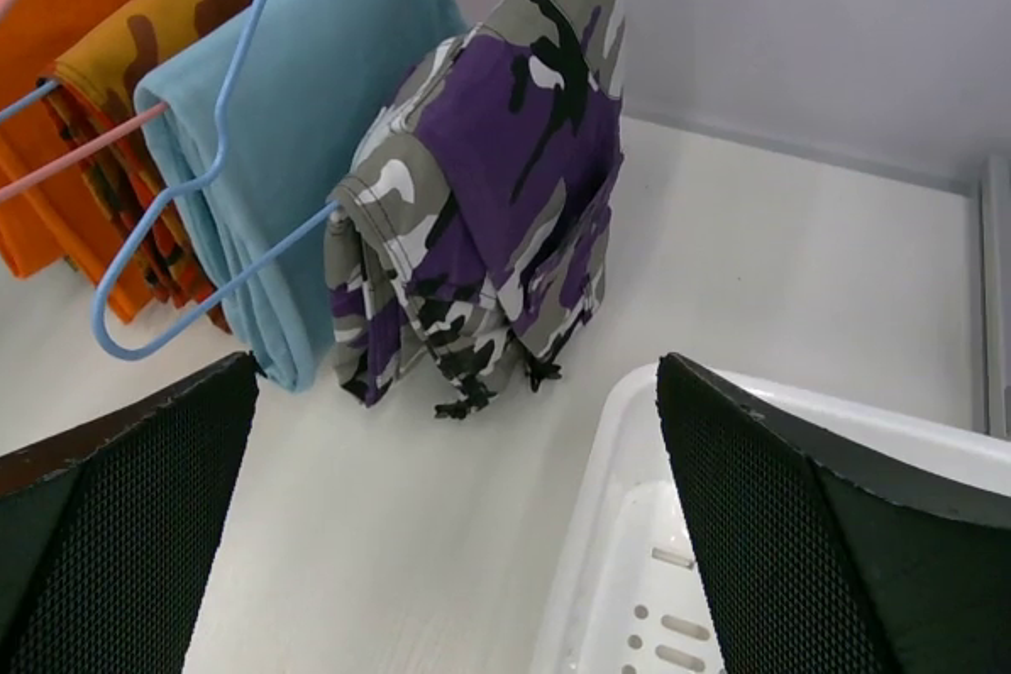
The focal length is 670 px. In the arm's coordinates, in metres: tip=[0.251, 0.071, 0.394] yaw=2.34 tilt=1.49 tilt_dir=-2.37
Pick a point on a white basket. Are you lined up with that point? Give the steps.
White basket: pixel (625, 613)
Spot straight below the gripper: (510, 618)
Error right in the image ~ 0.077 m
Error up in the image ~ -0.002 m
Image right, in the arm's axes = (cos(yaw), sin(yaw)) = (cos(2.34), sin(2.34)) = (-0.696, 0.718)
Image up, in the arm's axes = (-sin(yaw), cos(yaw)) = (-0.718, -0.696)
Move = error right * image right + error up * image up = 0.077 * (-0.696, 0.718) + (-0.002) * (-0.718, -0.696) = (-0.052, 0.057) m
Goal = tip + move = (0.251, 0.071) + (-0.052, 0.057) = (0.199, 0.128) m
Distance to move = sqrt((-0.052)**2 + 0.057**2) = 0.077 m
Lined up (within 0.02 m)? 0.077 >= 0.02, so no
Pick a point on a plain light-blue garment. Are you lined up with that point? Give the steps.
Plain light-blue garment: pixel (342, 31)
Spot straight below the gripper: (510, 618)
Error right in the image ~ -0.082 m
Error up in the image ~ 0.289 m
Image right, in the arm's axes = (cos(yaw), sin(yaw)) = (cos(2.34), sin(2.34)) = (-0.696, 0.718)
Image up, in the arm's axes = (-sin(yaw), cos(yaw)) = (-0.718, -0.696)
Move = error right * image right + error up * image up = -0.082 * (-0.696, 0.718) + 0.289 * (-0.718, -0.696) = (-0.150, -0.260) m
Goal = tip + move = (0.251, 0.071) + (-0.150, -0.260) = (0.101, -0.189) m
Distance to move = sqrt((-0.150)**2 + (-0.260)**2) = 0.300 m
Lined up (within 0.02 m)? 0.300 >= 0.02, so no
